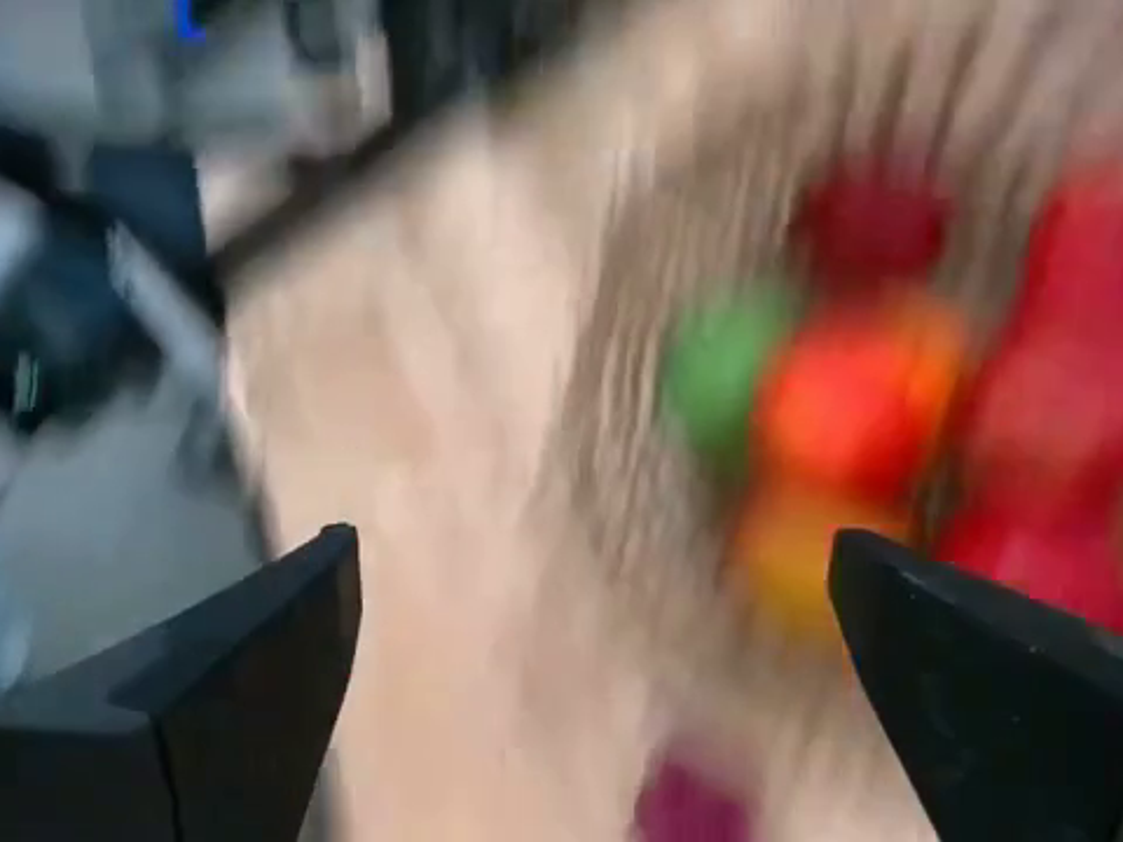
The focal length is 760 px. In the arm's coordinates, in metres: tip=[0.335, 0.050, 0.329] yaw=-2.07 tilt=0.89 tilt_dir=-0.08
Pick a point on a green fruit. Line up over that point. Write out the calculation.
Green fruit: at (733, 330)
Where the gripper would land: (863, 710)
Offset right in the picture ≈ -0.022 m
Offset up in the picture ≈ 0.177 m
Picture right, in the arm's axes = (cos(yaw), sin(yaw)) = (cos(-2.07), sin(-2.07)) = (-0.479, -0.878)
Picture up, in the arm's axes = (-sin(yaw), cos(yaw)) = (0.878, -0.479)
Move = offset right × picture right + offset up × picture up = -0.022 × (-0.479, -0.878) + 0.177 × (0.878, -0.479) = (0.166, -0.065) m
Goal = tip + move = (0.335, 0.050) + (0.166, -0.065) = (0.501, -0.015) m
Distance to move = √(0.166² + (-0.065)²) = 0.178 m
Lined up before moving (within 0.02 m)? 0.178 ≥ 0.02, so no
